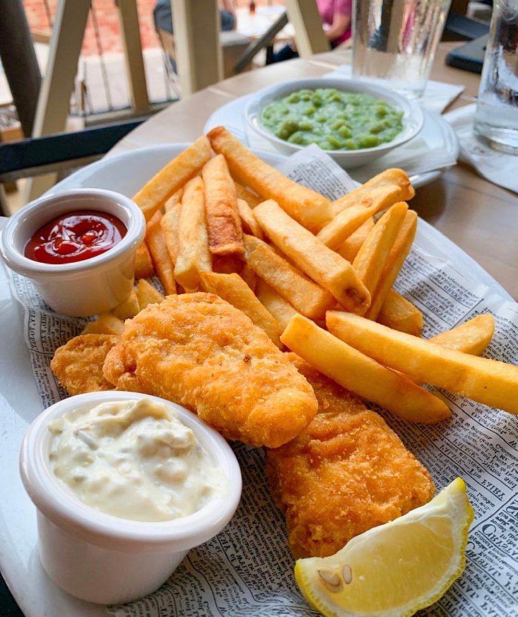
The z-distance from the camera to the battered fish fillet at x=213, y=369 is 333 millimetres.
Going straight from the french fry at x=362, y=373 to the white saucer at x=411, y=150 covers 196 millimetres.
Width-wise, the french fry at x=362, y=373 comes in at 15 millimetres.
The small white ramekin at x=112, y=538 sits 284 millimetres from the camera.
The width across the battered fish fillet at x=213, y=369 works out to 42 millimetres.
From where the picture was taken, the white bowl of peas is about 499 millimetres away.
